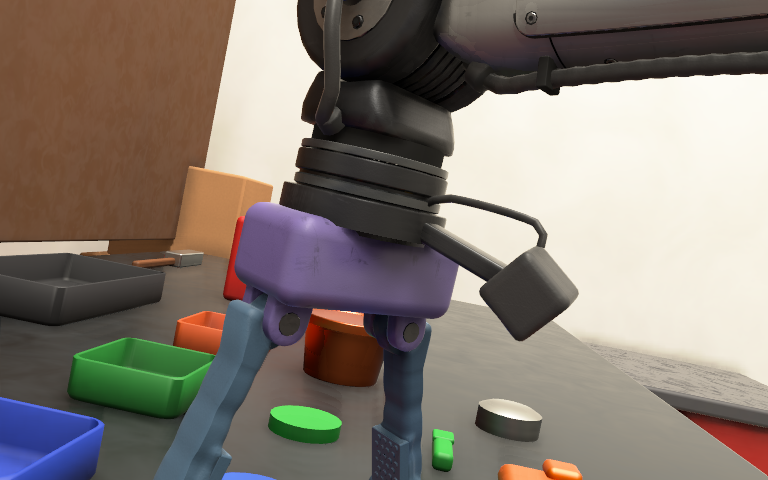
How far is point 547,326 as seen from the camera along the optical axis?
157.7 cm

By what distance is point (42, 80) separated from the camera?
105.9 cm

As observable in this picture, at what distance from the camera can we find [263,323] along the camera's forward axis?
0.855 ft

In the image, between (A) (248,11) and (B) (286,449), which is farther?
(A) (248,11)

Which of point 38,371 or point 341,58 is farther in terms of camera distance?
point 38,371

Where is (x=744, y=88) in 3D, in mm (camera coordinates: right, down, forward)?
(1141, -480, 2180)

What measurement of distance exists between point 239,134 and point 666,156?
139.0cm

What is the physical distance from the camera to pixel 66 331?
2.143 feet

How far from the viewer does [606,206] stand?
7.261 feet

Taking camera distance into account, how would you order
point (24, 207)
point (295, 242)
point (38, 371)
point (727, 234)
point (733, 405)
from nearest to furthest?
point (295, 242), point (38, 371), point (24, 207), point (733, 405), point (727, 234)

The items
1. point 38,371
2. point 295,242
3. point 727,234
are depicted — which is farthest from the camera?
point 727,234

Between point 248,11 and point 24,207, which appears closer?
point 24,207

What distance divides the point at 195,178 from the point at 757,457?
1492 mm

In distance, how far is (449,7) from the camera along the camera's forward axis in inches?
9.54

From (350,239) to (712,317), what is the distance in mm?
2218

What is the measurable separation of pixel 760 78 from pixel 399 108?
7.535 ft

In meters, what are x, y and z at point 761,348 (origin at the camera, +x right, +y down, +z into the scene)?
(1.196, 0.344, 2.182)

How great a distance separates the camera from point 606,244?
221.4cm

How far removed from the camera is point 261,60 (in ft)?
7.515

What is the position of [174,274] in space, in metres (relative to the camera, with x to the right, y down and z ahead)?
(-0.371, 0.061, 1.220)

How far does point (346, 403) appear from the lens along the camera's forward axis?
1.939 feet

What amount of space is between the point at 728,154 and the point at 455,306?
116.1cm

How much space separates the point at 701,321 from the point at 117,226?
1.768m
